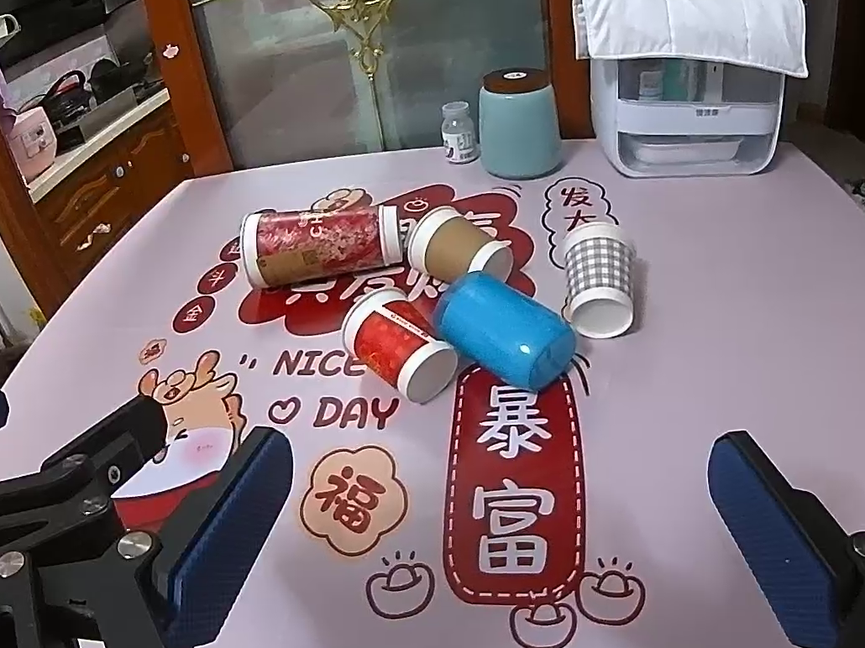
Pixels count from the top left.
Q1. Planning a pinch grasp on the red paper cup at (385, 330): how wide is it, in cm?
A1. 5.8 centimetres.

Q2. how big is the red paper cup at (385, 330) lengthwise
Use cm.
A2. 9.9 centimetres.

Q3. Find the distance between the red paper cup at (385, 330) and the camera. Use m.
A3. 0.391 metres.

